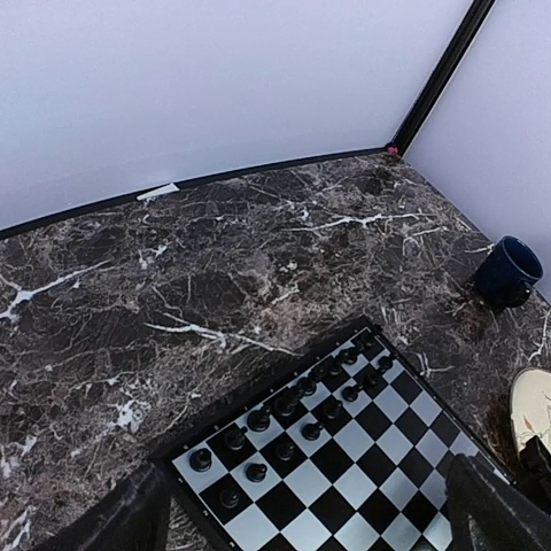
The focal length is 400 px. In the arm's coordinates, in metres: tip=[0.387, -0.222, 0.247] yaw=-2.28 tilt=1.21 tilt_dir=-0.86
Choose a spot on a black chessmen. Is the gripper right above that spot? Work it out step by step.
Black chessmen: pixel (287, 408)
Spot straight below the gripper: (200, 542)
Offset right in the image: about 0.060 m
Offset up in the image: about 0.119 m
Image right, in the arm's axes = (cos(yaw), sin(yaw)) = (cos(-2.28), sin(-2.28)) = (-0.651, -0.759)
Image up, in the arm's axes = (-sin(yaw), cos(yaw)) = (0.759, -0.651)
Move = offset right * image right + offset up * image up = 0.060 * (-0.651, -0.759) + 0.119 * (0.759, -0.651) = (0.051, -0.123) m
New position = tip + move = (0.387, -0.222) + (0.051, -0.123) = (0.438, -0.345) m
Length of the move = sqrt(0.051^2 + (-0.123)^2) = 0.133 m
Lined up (within 0.02 m)? 0.133 >= 0.02, so no
